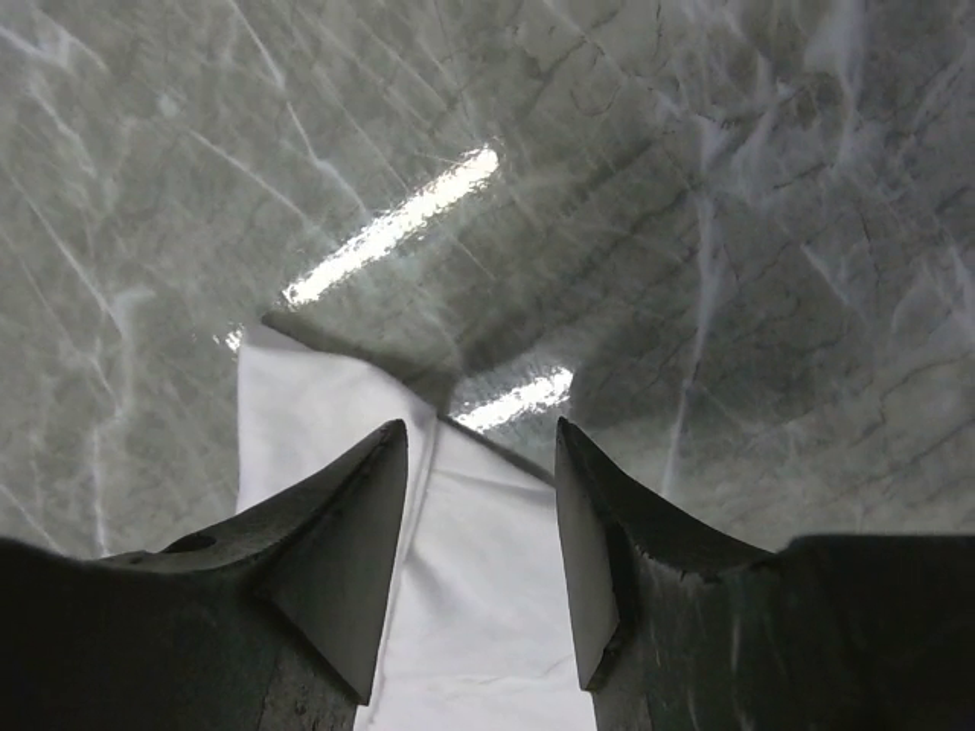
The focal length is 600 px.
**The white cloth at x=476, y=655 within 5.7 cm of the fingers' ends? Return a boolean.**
False

